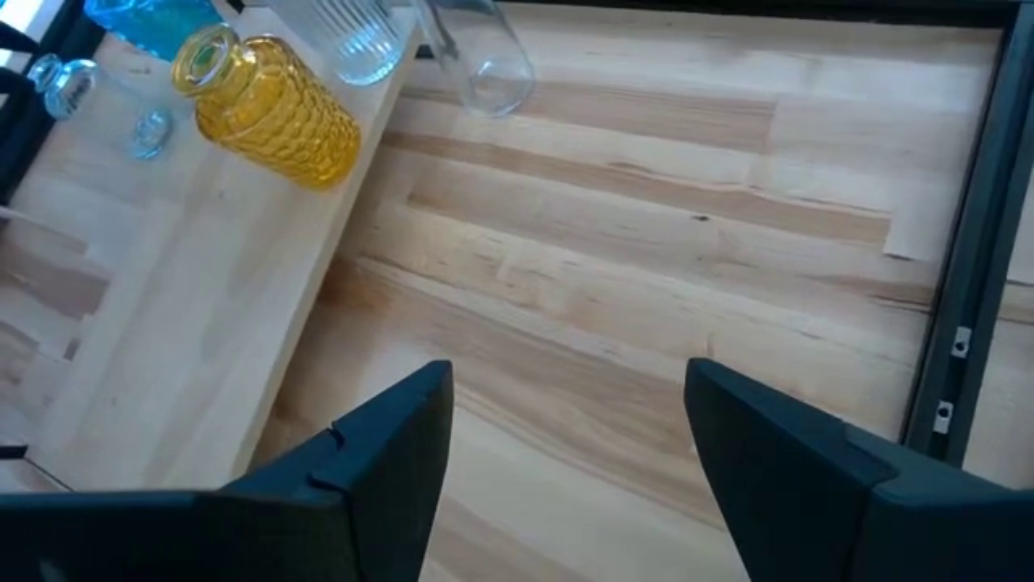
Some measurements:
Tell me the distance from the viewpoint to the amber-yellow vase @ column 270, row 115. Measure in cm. 29.5
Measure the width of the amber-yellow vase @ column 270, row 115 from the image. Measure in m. 0.068
